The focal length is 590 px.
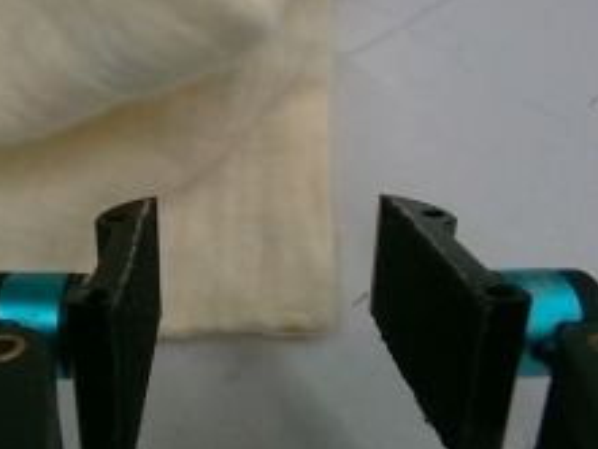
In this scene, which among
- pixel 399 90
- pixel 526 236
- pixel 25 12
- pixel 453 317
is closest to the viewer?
pixel 453 317

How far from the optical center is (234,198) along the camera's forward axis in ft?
0.473

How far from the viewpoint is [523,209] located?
0.146 meters

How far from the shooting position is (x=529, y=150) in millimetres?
156

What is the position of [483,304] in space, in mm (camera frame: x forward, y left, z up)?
(71, -21, -9)

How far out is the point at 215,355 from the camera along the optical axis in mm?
121

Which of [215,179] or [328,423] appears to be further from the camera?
[215,179]

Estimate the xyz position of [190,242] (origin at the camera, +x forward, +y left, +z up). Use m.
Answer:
(0.137, 0.026, -0.004)

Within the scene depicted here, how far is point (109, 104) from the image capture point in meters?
0.105

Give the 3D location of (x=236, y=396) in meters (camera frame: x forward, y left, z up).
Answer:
(0.117, 0.013, -0.034)

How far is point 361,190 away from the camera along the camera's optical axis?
0.147 metres

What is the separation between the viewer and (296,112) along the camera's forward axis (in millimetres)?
161

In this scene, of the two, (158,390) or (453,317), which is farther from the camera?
(158,390)

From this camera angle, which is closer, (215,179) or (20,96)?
(20,96)

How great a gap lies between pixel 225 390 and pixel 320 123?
3.00 inches

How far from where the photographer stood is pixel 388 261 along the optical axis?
0.097 m

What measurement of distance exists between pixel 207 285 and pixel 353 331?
33 mm

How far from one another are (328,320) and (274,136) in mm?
54

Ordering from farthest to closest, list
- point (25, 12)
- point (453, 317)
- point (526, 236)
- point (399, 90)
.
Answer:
point (399, 90) > point (526, 236) > point (25, 12) > point (453, 317)

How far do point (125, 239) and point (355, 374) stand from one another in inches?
2.33

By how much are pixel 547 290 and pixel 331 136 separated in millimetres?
85

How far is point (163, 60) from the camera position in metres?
0.098

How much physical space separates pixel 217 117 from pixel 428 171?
0.054 metres
